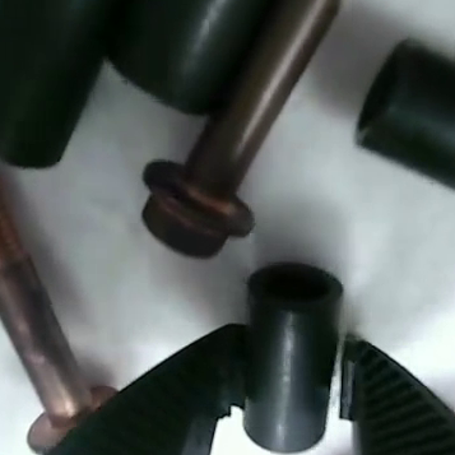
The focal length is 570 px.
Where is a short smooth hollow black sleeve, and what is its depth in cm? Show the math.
Position in the image: (293, 340)
Edges: (289, 453), (295, 263)
Apparent size = √((295 − 289)² + (453 − 263)²) = 190 px
Physical size ≈ 4.2 cm
Distance from the camera = focal length × physical size / apparent size = 570 × 4.2 / 190 = 12.6 cm
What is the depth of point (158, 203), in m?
0.106
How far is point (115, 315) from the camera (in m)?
0.137
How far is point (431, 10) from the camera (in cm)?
10.4
